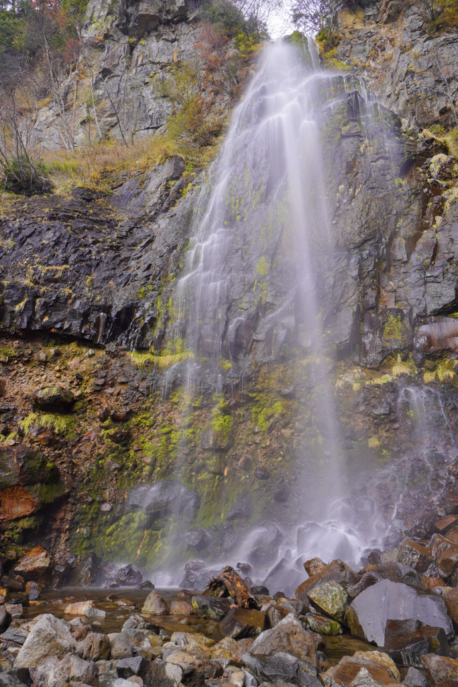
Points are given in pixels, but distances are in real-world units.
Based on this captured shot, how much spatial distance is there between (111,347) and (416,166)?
1009 centimetres

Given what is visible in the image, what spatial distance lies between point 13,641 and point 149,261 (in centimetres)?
1001

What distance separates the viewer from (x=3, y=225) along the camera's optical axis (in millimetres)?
12422

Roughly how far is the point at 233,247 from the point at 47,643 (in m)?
10.0

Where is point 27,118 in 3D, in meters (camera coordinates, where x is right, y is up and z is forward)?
(-12.14, 13.53, 22.52)

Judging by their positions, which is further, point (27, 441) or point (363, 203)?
point (363, 203)

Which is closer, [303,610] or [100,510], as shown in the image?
[303,610]

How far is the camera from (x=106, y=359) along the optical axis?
10133 mm

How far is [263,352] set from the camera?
32.1 feet

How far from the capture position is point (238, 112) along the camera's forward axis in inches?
683

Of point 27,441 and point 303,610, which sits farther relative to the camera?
point 27,441

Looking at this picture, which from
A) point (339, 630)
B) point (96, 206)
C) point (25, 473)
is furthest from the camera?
point (96, 206)

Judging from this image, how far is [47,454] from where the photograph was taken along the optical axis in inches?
316

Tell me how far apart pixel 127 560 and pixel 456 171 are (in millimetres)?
12436

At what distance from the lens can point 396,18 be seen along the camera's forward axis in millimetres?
16484

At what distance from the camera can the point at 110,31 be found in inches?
987

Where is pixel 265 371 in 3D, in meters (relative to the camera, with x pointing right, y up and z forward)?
(0.95, -0.72, 9.64)

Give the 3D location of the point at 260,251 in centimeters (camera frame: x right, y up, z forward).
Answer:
(94, 272, 1114)

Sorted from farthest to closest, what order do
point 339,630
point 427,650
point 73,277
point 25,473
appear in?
1. point 73,277
2. point 25,473
3. point 339,630
4. point 427,650

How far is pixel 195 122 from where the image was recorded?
17.7 m

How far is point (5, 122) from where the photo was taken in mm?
18656

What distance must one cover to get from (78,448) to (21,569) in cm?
251

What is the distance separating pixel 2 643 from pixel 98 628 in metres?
1.15
